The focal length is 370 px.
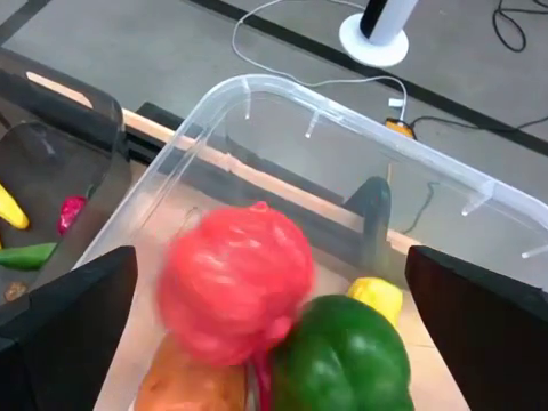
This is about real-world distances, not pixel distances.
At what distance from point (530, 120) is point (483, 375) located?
1.801 m

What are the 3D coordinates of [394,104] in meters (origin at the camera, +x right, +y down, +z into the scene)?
(0.465, -0.394, 1.486)

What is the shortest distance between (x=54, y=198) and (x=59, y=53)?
1.376 meters

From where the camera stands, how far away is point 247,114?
0.186 m

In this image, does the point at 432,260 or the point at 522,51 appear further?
the point at 522,51

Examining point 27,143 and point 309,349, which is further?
point 27,143

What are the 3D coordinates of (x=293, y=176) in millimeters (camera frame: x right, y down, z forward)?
(11, -18, 226)

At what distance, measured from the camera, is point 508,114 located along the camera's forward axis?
5.074 ft

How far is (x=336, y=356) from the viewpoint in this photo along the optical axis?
0.579 ft

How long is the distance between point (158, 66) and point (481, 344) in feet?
4.956

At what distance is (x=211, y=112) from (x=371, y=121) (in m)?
0.078

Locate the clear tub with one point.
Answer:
(522, 217)

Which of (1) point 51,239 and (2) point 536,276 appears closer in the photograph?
(2) point 536,276

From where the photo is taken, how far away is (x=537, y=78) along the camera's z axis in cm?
165.4

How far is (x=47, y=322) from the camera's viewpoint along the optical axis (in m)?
0.063

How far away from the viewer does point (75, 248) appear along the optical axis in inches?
10.04

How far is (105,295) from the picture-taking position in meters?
0.085

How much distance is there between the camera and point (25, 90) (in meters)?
0.278
